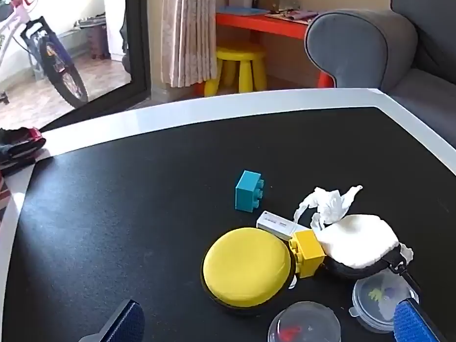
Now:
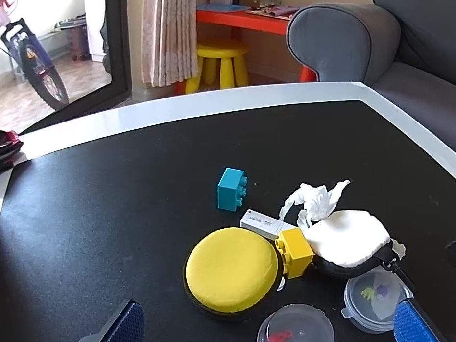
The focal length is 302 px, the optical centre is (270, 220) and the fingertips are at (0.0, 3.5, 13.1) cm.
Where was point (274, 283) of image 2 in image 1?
[286, 281]
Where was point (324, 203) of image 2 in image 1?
[337, 207]
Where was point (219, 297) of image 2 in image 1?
[233, 292]
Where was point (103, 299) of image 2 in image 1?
[123, 291]
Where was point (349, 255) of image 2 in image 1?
[359, 257]
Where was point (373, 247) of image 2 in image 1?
[382, 250]
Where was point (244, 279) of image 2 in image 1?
[258, 276]
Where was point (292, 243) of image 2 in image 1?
[305, 244]
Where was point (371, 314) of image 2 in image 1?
[377, 314]
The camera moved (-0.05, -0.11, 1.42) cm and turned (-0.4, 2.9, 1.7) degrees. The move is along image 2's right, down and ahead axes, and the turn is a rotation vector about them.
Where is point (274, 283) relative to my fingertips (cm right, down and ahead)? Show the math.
Match in image 1: (286, 281)
Lens distortion: small
Without the rotation = (286, 281) rotated by (0.4, -2.9, -1.7) degrees = (272, 278)
Shift in y = 278 − 283 = -5 px, too small to triangulate
Estimated depth ≈ 22.8 cm
Right of the camera = (x − centre x) × depth / focal length = (274 − 270) × 22.8 / 302 = 0.3 cm
Down from the camera = (y − centre y) × depth / focal length = (283 − 220) × 22.8 / 302 = 4.8 cm
Offset = (right, down, depth) − fingertips = (0.3, 4.8, 22.8) − (0.0, 3.5, 13.1) = (0.3, 1.3, 9.7) cm
Between the fingers? no
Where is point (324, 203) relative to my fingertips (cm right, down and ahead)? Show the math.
Match in image 1: (337, 207)
Lens distortion: small
Without the rotation = (337, 207) rotated by (0.4, -2.9, -1.7) degrees = (321, 203)
Shift in x = 321 − 324 = -3 px, too small to triangulate
Estimated depth ≈ 29.7 cm
Right of the camera = (x − centre x) × depth / focal length = (324 − 270) × 29.7 / 302 = 5.3 cm
Down from the camera = (y − centre y) × depth / focal length = (203 − 220) × 29.7 / 302 = -1.7 cm
Offset = (right, down, depth) − fingertips = (5.3, -1.7, 29.7) − (0.0, 3.5, 13.1) = (5.3, -5.2, 16.6) cm
Between the fingers? no
